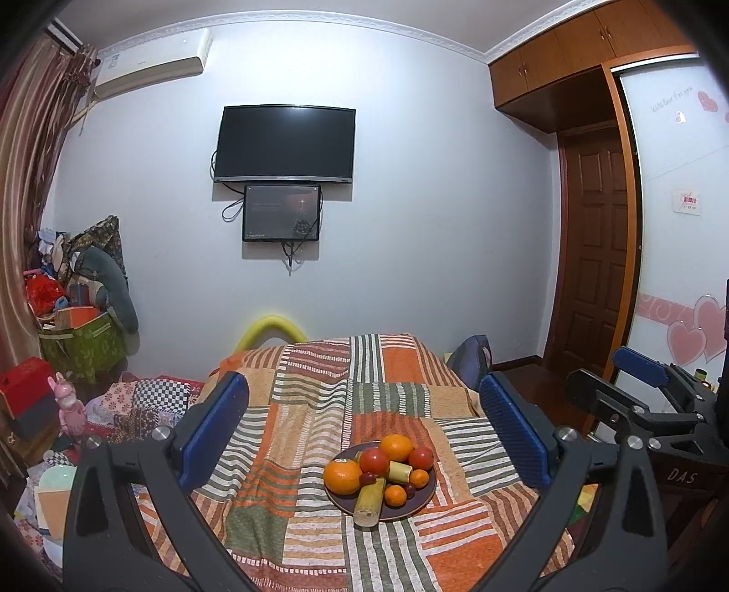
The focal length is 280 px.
- What is the depth value of the plate at (x=421, y=502)? (in m) A rough figure will do.
- ~0.3 m.
- how far away is the dark television at (x=284, y=144) from the camera in this shot
(in m) A rough figure will do.
- ~1.2 m.
- camera to the striped patchwork cloth at (x=319, y=410) distance pls
(in m) A rough figure will do.
- ~0.6 m.
- Depth order question: does the wooden door at (x=592, y=251) come after the smaller screen at (x=280, y=212) going away from the camera? (yes/no)
- Yes.
- Compute the depth of pixel (x=483, y=434) in camera coordinates. (in m) A rough figure will do.
- ~0.5 m.
- In the actual world, pixel (x=532, y=154) is how far from the dark television at (x=284, y=144)? (in m) A rough figure will do.
- ~1.8 m.
- Need depth of pixel (x=309, y=384) from the camera. (in m) A rough figure will do.
- ~0.7 m.
